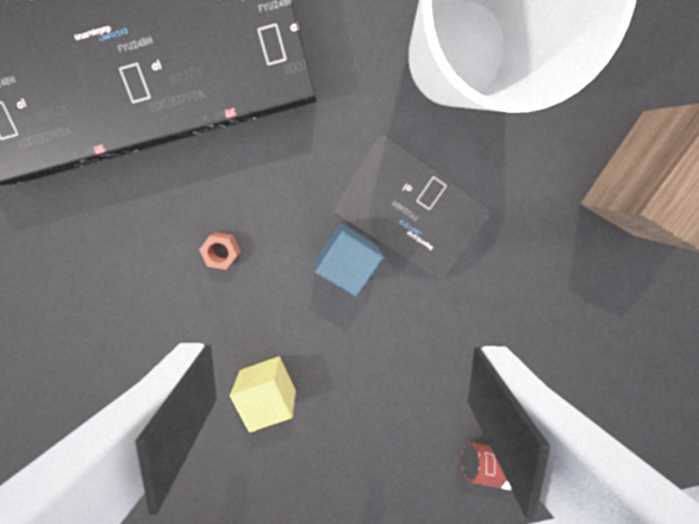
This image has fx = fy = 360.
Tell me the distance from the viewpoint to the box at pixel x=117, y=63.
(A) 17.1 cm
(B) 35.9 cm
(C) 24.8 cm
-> (A) 17.1 cm
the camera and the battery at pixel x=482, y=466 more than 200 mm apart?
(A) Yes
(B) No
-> (A) Yes
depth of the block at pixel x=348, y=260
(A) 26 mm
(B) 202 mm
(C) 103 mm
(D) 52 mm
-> (B) 202 mm
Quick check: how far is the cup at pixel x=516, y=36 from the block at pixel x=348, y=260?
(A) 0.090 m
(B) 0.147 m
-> (B) 0.147 m
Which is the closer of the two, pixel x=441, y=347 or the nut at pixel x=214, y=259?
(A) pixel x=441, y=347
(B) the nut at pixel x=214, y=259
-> (B) the nut at pixel x=214, y=259
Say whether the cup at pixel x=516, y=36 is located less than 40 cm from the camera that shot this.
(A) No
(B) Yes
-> (B) Yes
